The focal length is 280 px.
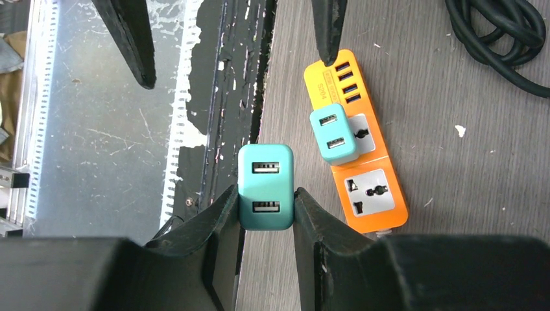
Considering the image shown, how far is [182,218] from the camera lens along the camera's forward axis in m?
0.359

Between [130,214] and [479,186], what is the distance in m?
0.422

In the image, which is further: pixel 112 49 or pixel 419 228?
pixel 112 49

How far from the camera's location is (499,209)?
21.4 cm

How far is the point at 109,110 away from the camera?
447 millimetres

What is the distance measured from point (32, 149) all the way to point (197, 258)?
0.682 metres

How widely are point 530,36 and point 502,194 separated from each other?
0.112 meters

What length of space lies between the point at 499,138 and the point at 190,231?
244mm

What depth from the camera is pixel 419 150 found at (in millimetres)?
242

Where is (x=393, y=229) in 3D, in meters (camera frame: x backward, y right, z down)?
(-0.247, 0.108, 0.062)

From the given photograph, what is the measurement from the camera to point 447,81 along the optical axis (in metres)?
0.234

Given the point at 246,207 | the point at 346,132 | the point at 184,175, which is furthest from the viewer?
the point at 184,175

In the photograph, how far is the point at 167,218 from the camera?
374 millimetres

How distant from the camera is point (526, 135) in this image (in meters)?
0.209

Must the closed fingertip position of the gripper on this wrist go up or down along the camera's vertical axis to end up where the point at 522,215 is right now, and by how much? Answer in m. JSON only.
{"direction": "down", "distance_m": 0.024}

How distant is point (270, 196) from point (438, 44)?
8.50 inches

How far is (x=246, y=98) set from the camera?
1.079ft

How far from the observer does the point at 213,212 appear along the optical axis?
104 millimetres

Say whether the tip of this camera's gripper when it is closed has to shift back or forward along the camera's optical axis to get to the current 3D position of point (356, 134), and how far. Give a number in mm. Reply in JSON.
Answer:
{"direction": "forward", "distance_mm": 88}

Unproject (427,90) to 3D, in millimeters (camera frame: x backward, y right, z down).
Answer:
(-241, 135, -59)

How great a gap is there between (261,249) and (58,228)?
1.356ft

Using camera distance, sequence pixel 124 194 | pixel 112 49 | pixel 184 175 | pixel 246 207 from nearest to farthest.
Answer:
pixel 246 207
pixel 184 175
pixel 124 194
pixel 112 49

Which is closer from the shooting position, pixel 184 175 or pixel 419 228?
pixel 419 228

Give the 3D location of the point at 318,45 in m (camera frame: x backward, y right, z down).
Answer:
(-0.134, 0.023, -0.055)

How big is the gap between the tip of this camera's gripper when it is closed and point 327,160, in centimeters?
7.1

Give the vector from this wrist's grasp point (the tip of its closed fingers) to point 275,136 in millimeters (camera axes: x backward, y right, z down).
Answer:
(-160, 7, -43)

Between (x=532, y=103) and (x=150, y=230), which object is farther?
(x=150, y=230)
